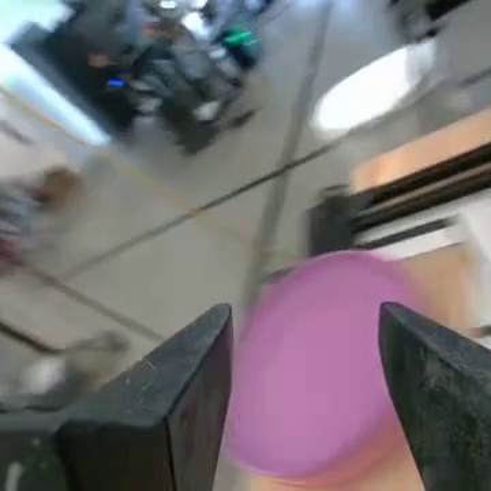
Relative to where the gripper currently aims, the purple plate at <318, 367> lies 30 millimetres to the right and 149 millimetres down.
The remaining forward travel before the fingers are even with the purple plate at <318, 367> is 196 millimetres.
